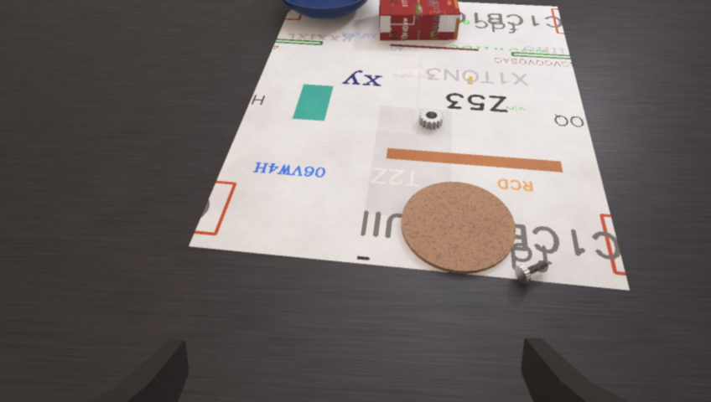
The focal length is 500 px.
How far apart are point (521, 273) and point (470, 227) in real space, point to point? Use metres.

0.057

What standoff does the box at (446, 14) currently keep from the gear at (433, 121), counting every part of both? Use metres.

0.138

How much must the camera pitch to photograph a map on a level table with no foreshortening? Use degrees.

41

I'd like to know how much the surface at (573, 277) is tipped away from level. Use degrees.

0

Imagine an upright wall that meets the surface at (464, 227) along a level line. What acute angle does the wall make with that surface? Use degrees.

90

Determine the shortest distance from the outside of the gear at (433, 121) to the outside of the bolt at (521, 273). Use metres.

0.171

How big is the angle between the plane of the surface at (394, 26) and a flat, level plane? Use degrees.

90

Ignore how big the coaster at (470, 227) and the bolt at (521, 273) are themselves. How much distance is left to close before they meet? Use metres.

0.012

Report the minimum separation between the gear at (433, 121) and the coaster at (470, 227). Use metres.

0.074

